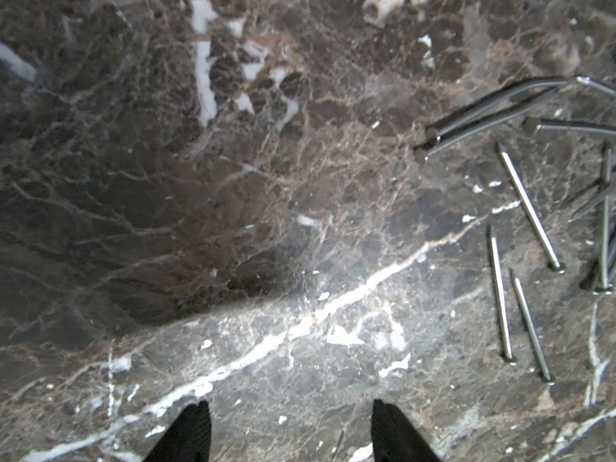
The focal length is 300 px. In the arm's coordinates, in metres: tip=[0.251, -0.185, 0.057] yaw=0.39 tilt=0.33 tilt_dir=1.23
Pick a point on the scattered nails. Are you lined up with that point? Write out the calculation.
Scattered nails: pixel (530, 210)
Spot straight below the gripper: (270, 343)
Error right in the picture ≈ 0.126 m
Error up in the picture ≈ 0.053 m
Picture right, in the arm's axes = (cos(yaw), sin(yaw)) = (cos(0.39), sin(0.39)) = (0.925, 0.380)
Picture up, in the arm's axes = (-sin(yaw), cos(yaw)) = (-0.380, 0.925)
Move = error right × picture right + error up × picture up = 0.126 × (0.925, 0.380) + 0.053 × (-0.380, 0.925) = (0.096, 0.097) m
Goal = tip + move = (0.251, -0.185) + (0.096, 0.097) = (0.347, -0.088) m
Length of the move = √(0.096² + 0.097²) = 0.136 m
Lined up (within 0.02 m)? 0.136 ≥ 0.02, so no
